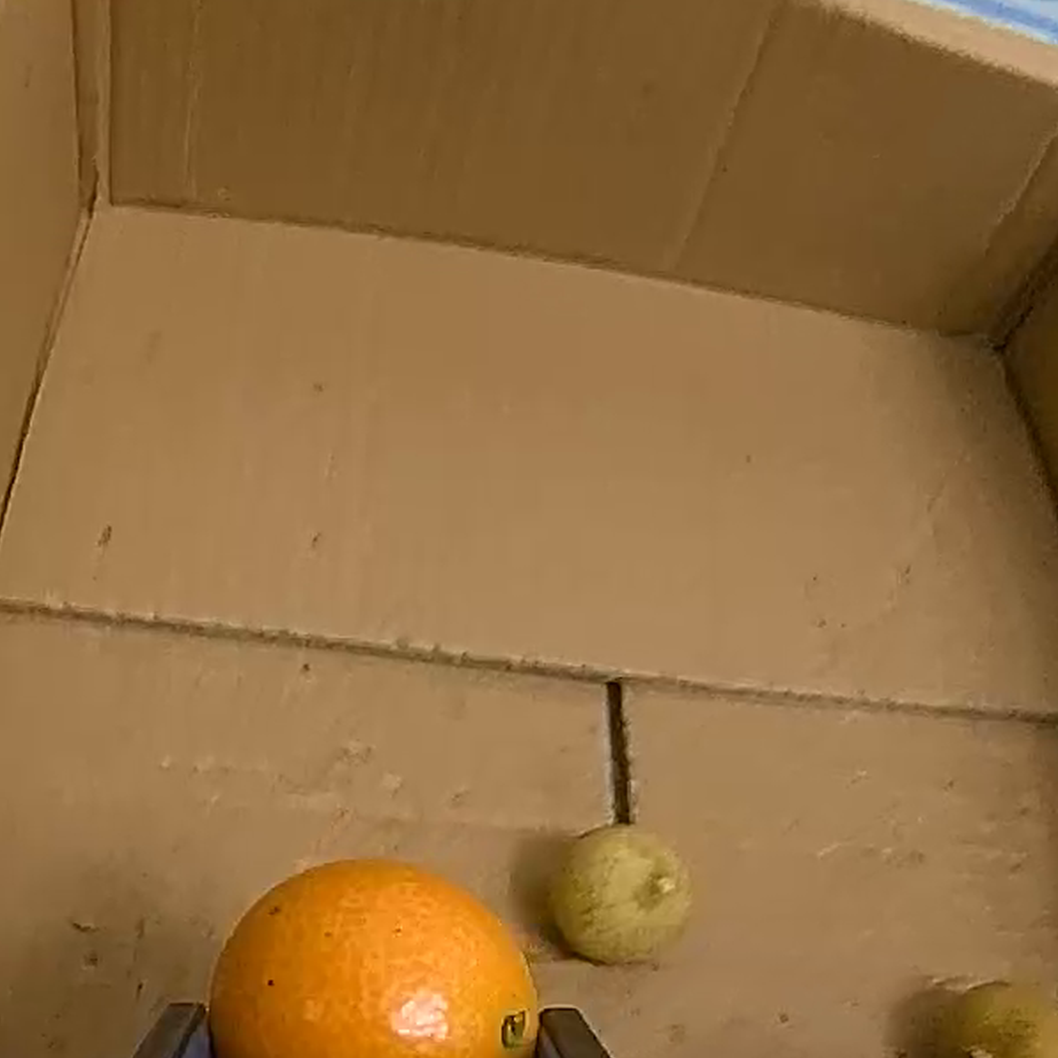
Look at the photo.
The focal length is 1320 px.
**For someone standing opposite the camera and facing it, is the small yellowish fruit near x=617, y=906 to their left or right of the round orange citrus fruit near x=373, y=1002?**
left

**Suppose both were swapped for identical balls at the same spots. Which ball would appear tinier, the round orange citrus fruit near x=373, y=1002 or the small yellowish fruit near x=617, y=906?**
the small yellowish fruit

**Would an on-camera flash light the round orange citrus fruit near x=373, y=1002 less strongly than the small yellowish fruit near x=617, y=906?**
no

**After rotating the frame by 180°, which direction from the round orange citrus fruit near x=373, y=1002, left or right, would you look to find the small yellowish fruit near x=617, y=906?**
left

